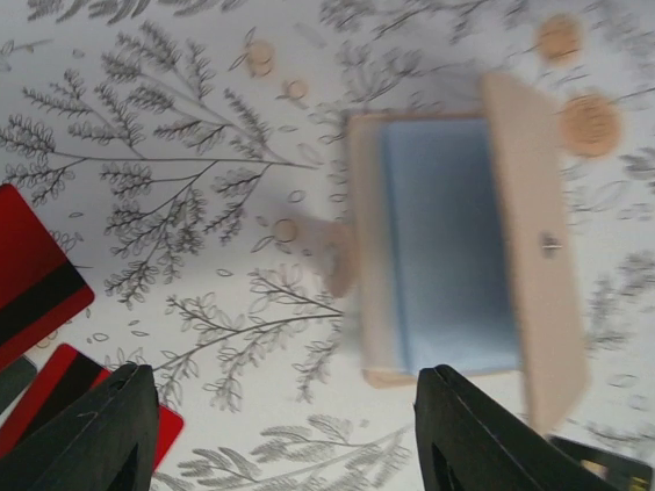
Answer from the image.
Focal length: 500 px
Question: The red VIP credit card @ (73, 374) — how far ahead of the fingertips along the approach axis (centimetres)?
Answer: 6.5 centimetres

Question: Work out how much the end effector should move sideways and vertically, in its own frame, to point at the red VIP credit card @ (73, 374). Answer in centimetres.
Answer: 7.6 centimetres to the left, 5.7 centimetres down

